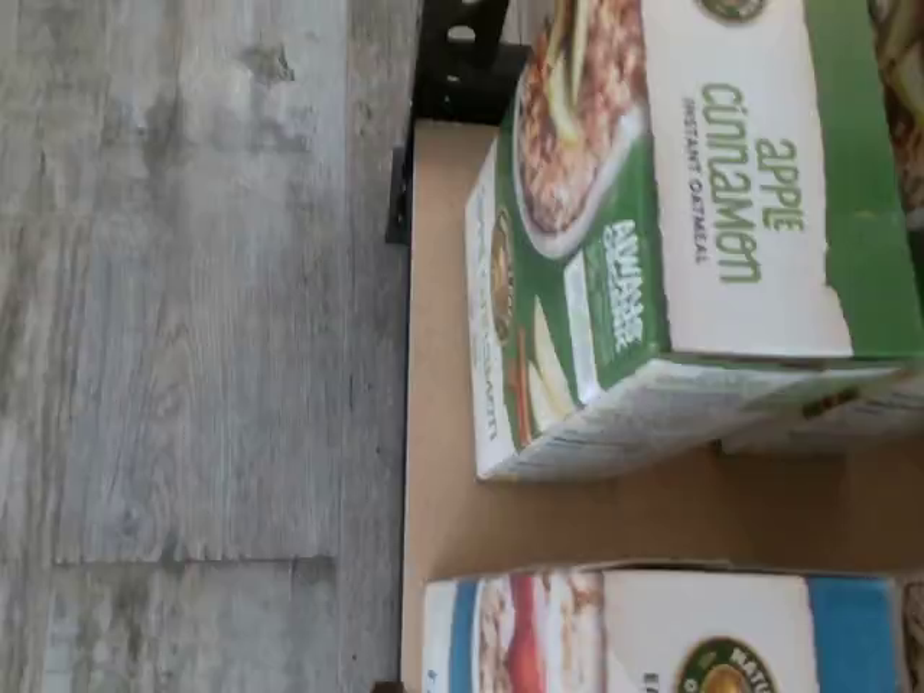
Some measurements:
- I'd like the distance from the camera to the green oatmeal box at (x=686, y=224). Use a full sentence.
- The range from the camera to the green oatmeal box at (x=686, y=224) is 0.190 meters.
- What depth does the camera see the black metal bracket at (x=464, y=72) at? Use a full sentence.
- Looking through the camera, the black metal bracket at (x=464, y=72) is about 0.386 meters away.
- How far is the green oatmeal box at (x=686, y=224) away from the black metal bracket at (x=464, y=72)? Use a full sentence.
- In the real scene, the green oatmeal box at (x=686, y=224) and the black metal bracket at (x=464, y=72) are separated by 0.225 meters, point to point.
